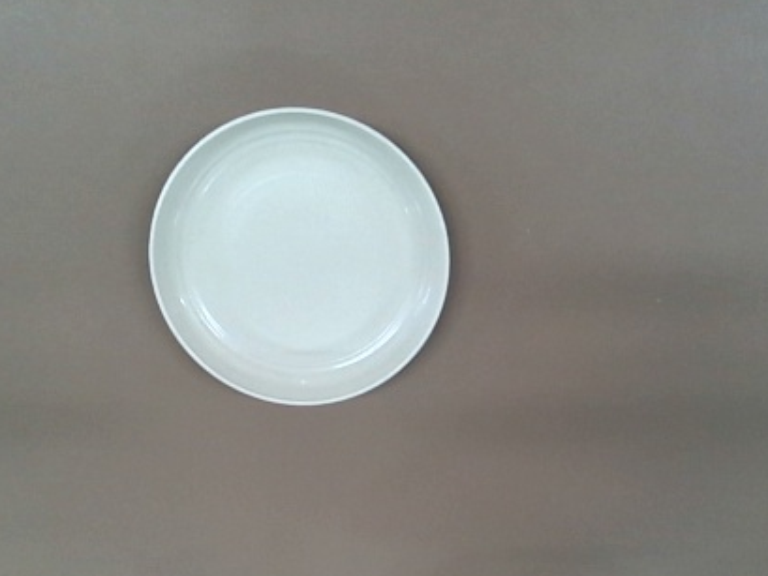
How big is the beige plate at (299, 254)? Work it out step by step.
Physical size ≈ 20.1 cm
Edge pixels: (149, 235), (450, 278)
Apparent size = √((450 - 149)² + (278 - 235)²) = 304 px
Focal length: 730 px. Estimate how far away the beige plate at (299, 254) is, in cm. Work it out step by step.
Depth = focal length × physical size / apparent size = 730 × 20.1 / 304 = 48.3 cm
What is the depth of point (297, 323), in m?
0.517
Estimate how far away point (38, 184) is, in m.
0.484
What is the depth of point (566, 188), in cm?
48.7
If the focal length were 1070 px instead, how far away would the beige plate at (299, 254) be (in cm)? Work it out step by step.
Depth = focal length × physical size / apparent size = 1070 × 20.1 / 304 = 70.7 cm
